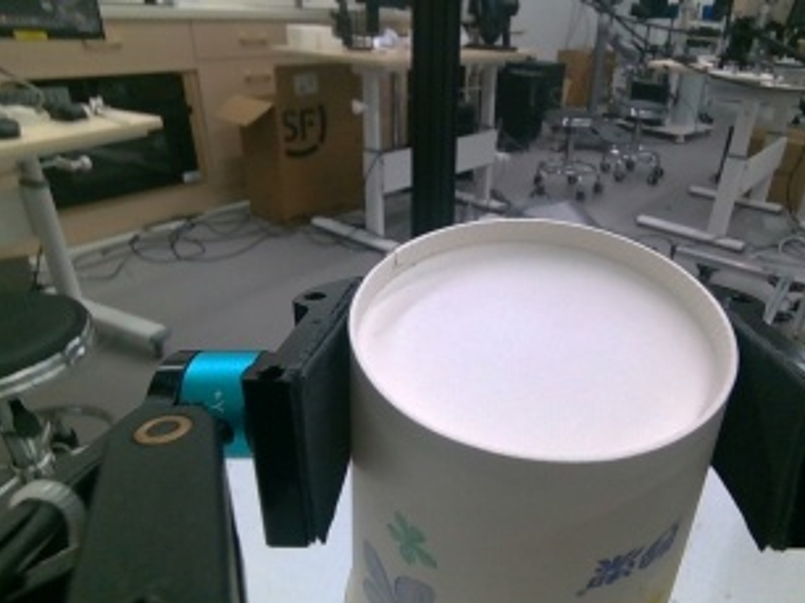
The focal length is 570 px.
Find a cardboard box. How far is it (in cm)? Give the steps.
Location: (301, 125)
Edges: (281, 64), (310, 214)
Apparent size = √((310 − 281)² + (214 − 64)²) = 153 px
True size ≈ 62.1 cm
Distance = focal length × true size / apparent size = 570 × 62.1 / 153 = 231.4 cm
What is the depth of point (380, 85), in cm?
206.9
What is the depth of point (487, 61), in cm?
233.1
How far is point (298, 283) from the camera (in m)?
2.06
